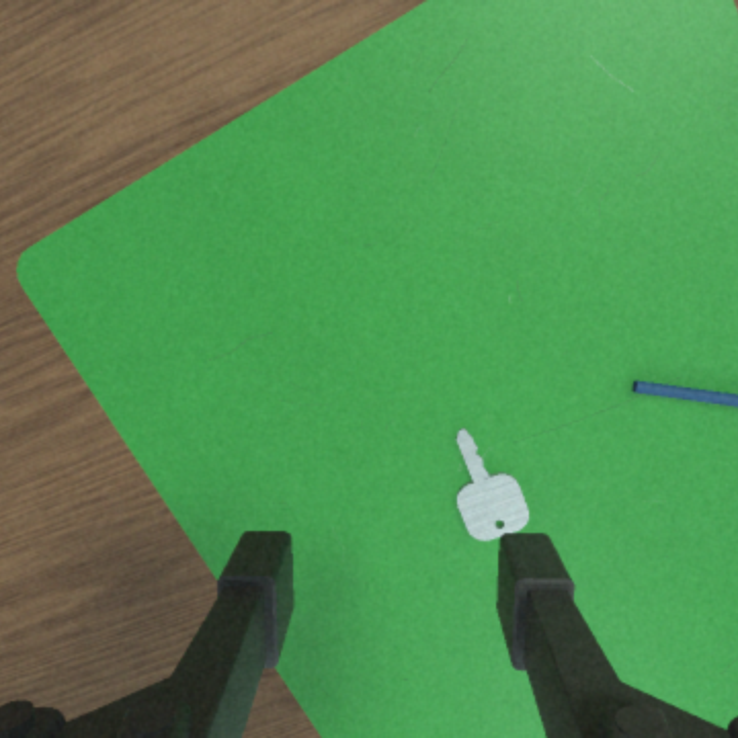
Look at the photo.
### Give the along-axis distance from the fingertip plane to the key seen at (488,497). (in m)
Around 0.138 meters.

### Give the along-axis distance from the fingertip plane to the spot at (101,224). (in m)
Around 0.143 meters.

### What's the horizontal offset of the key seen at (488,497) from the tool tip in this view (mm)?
38 millimeters to the right.

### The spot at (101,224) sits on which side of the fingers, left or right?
Left.

